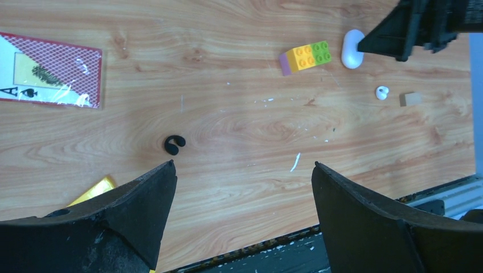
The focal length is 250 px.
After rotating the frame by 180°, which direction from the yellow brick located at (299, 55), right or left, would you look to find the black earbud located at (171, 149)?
Right.

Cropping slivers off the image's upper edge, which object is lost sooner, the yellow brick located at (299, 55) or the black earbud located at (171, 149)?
The yellow brick.

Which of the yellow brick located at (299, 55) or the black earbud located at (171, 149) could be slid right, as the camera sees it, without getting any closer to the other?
The yellow brick.

